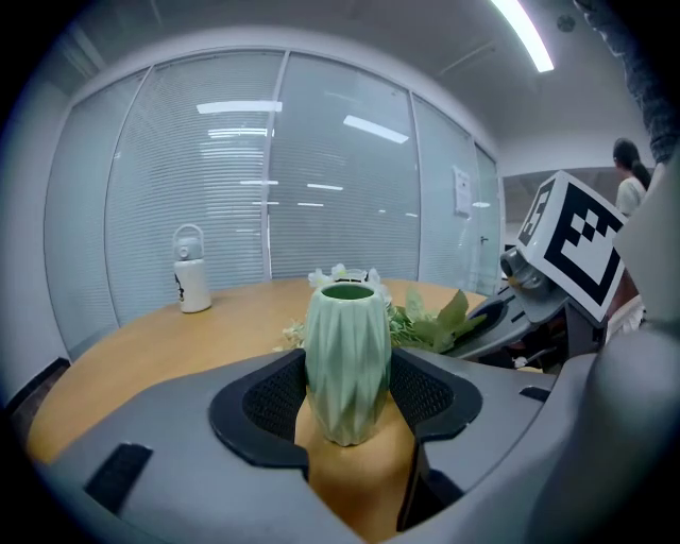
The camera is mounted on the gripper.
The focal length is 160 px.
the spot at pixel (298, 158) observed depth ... 29.2 in
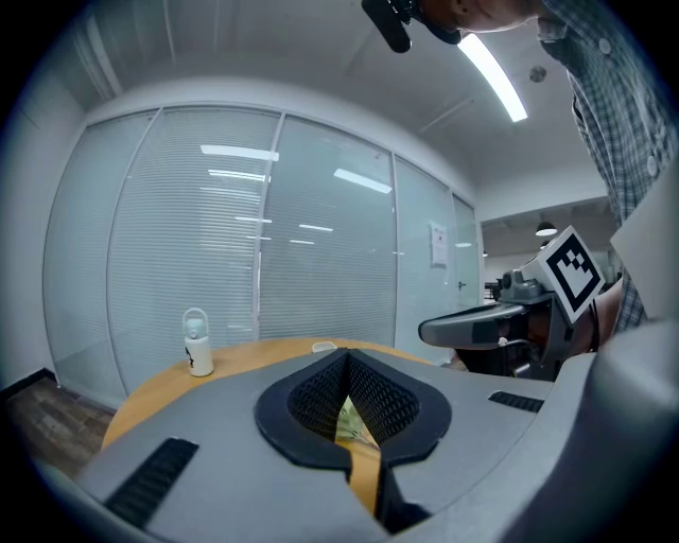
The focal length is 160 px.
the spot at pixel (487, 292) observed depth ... 98.1 in
